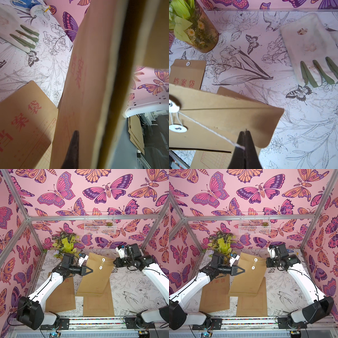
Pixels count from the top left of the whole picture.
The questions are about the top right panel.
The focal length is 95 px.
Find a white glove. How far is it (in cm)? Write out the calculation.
Position in the image: (316, 51)
Endpoints: (306, 14), (330, 84)
Span in the image = √((330 − 306)² + (84 − 14)²) = 74 px
True span ≈ 25.6 cm
Depth = focal length × true span ÷ span in the image = 95 × 25.6 ÷ 74 = 32.9 cm
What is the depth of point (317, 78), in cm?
30.5
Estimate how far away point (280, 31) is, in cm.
38.6
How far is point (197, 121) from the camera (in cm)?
11.9
